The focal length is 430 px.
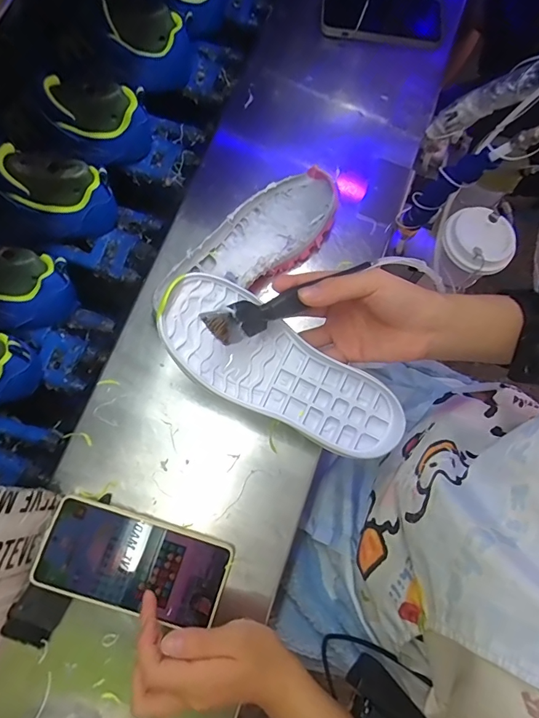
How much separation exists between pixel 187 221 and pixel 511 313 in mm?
351

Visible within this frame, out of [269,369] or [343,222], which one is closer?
[269,369]

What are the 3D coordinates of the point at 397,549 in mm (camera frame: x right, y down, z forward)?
(114, 169, 383)

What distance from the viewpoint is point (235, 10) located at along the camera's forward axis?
2.035 feet

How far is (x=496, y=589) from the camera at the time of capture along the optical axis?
0.25m

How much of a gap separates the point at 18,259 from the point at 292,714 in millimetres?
470

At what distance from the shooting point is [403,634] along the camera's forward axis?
0.36 metres

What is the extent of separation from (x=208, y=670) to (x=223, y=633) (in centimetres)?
2.6

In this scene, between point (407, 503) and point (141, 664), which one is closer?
point (141, 664)

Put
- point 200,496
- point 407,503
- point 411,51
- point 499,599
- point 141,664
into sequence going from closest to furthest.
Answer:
point 499,599 < point 141,664 < point 407,503 < point 200,496 < point 411,51

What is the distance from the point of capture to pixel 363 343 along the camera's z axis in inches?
14.48

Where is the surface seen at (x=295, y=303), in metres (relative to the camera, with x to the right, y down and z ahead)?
(0.020, -0.043, 0.329)

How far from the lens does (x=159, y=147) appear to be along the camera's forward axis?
55.6 centimetres

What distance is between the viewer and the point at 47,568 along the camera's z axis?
0.39 meters

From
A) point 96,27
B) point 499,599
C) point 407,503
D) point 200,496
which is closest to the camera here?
point 499,599

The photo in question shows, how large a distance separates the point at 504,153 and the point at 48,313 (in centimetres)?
46.5

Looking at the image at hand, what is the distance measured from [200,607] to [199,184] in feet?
1.47

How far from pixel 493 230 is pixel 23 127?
1.844ft

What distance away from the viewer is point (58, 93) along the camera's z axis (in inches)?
17.97

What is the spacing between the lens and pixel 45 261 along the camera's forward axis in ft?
1.48

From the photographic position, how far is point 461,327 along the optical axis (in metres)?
0.34

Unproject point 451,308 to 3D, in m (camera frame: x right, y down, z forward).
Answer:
(0.145, -0.040, 0.344)

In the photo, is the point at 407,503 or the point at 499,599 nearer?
the point at 499,599
